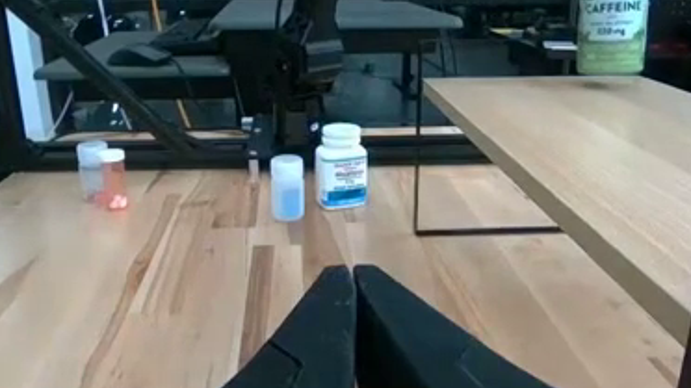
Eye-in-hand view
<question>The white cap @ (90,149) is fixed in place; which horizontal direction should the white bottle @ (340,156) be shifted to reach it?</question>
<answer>left</answer>
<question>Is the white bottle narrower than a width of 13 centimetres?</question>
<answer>yes</answer>
